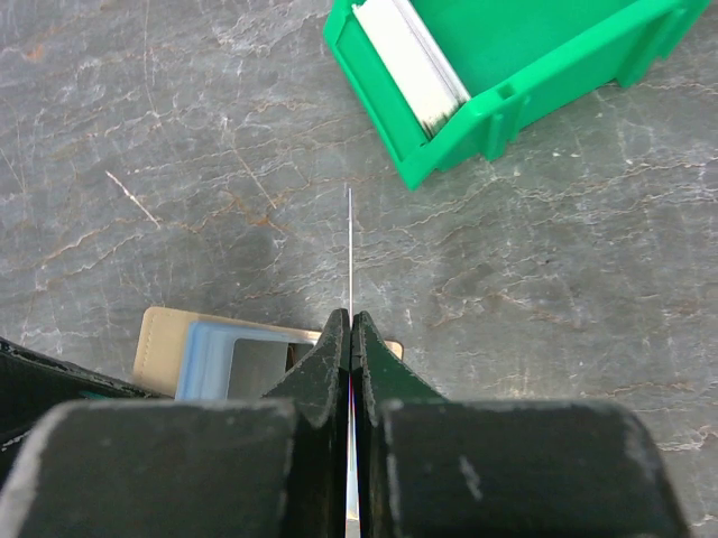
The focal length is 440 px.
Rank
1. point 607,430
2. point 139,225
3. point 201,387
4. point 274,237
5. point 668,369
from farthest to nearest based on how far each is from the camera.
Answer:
point 139,225 → point 274,237 → point 668,369 → point 201,387 → point 607,430

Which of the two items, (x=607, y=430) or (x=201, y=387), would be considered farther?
(x=201, y=387)

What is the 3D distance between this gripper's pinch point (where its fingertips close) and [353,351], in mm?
39

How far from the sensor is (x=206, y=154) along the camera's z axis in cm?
31.6

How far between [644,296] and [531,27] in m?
0.18

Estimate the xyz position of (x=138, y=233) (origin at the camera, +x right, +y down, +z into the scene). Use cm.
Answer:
(-15.9, -2.7, 31.9)

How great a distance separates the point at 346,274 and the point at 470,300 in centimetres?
7.9

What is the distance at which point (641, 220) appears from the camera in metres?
0.25

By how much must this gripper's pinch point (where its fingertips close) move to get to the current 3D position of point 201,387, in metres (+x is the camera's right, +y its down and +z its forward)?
(-0.071, 0.038, 0.058)

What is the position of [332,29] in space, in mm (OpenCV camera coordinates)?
(-15, -147, 265)

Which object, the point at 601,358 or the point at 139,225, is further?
the point at 139,225

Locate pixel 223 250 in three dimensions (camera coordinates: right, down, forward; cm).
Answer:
(-9.2, -1.4, 30.3)

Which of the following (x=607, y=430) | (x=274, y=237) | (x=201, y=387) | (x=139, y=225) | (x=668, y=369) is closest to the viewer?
(x=607, y=430)

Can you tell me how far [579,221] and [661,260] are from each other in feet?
0.16

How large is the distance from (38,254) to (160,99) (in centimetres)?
15.3

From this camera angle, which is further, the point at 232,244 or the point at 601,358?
the point at 232,244

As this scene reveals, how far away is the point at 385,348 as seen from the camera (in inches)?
4.36

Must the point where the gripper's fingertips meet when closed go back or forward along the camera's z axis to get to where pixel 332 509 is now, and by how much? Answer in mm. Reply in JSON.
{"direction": "back", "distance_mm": 83}

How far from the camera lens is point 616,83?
0.869 ft

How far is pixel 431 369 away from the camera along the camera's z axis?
0.26 metres

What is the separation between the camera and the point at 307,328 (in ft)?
0.93

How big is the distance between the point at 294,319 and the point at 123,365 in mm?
130

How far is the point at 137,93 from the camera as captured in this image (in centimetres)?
33.7

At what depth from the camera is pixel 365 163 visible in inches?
11.44

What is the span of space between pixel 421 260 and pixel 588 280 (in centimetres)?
9.7

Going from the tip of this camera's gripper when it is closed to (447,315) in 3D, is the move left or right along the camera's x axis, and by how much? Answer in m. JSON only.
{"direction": "right", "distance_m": 0.057}

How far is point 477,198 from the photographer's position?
0.894 ft
